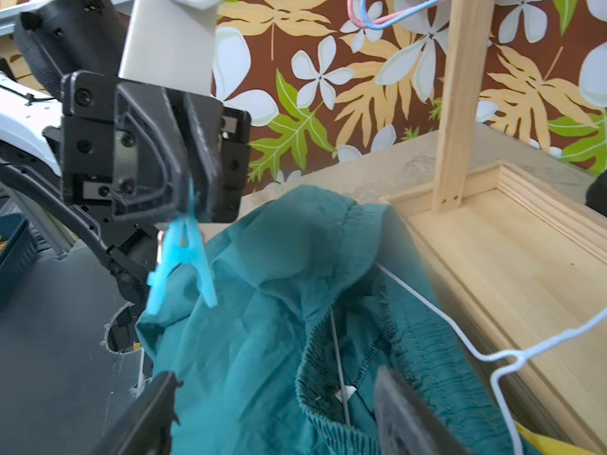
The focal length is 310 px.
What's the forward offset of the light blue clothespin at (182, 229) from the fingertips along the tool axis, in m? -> about 0.046 m
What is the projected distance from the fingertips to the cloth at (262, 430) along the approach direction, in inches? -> about 2.5 in
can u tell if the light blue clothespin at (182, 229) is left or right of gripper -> left
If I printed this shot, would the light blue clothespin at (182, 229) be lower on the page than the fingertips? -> no
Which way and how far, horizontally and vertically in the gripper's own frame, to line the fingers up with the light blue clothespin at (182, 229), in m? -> left by 0.038 m / up by 0.026 m
